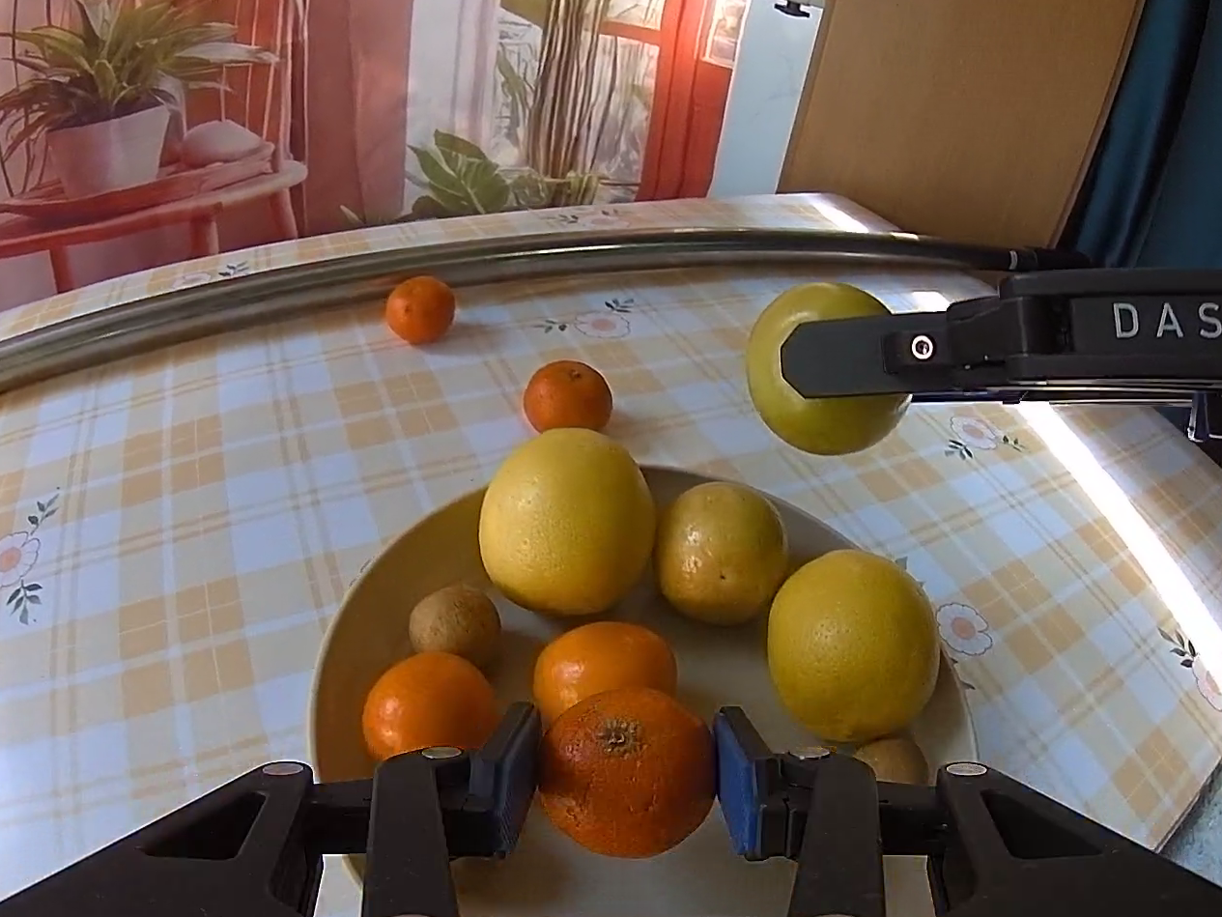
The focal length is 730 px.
Query: How distant is the small orange located at (600, 656) from the green apple located at (820, 425)?
Result: 3.2 inches
Query: I'm curious how wide the yellow fruit located at (568, 517) is.
Result: 2.1 inches
Query: Of the yellow fruit located at (568, 517) and the green apple, which has the smaller depth?
Result: the green apple
Query: Camera distance of the large orange located at (627, 765)?
Result: 5.0 inches
Query: At what distance from the camera does the small orange located at (600, 656) appear?
Result: 7.2 inches
